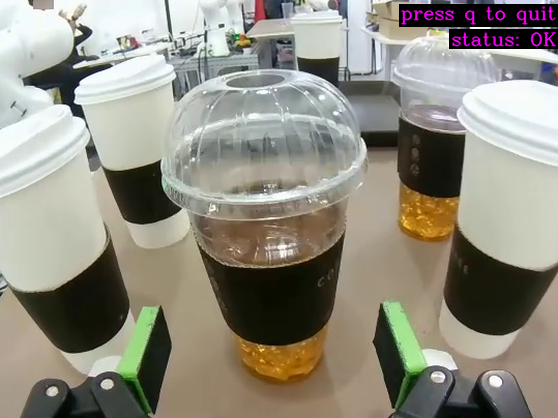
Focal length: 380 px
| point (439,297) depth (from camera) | 27 centimetres. |
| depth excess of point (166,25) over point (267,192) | 219 centimetres. |
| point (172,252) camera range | 34 centimetres. |
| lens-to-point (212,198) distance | 13 centimetres. |
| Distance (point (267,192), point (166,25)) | 265 centimetres. |
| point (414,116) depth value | 27 centimetres. |
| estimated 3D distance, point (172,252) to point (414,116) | 24 centimetres. |
